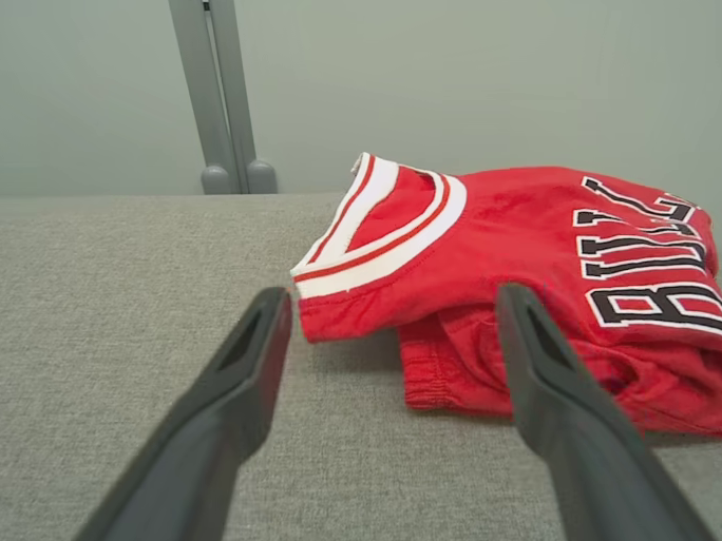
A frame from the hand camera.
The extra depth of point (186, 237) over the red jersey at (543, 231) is 0.101 metres.
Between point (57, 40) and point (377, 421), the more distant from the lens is point (57, 40).
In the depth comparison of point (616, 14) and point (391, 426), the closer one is point (391, 426).
